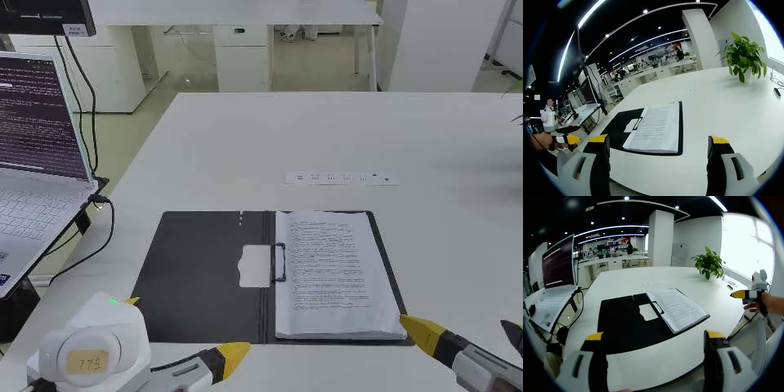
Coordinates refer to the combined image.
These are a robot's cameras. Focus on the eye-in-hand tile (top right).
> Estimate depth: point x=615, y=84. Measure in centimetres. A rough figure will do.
299 centimetres.
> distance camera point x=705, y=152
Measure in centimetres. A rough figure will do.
19 centimetres.
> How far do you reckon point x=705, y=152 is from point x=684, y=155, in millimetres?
66 millimetres.
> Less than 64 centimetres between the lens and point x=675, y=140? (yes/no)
Yes.
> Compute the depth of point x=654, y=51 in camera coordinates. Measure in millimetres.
5537 millimetres.
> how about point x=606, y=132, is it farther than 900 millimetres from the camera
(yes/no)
No.
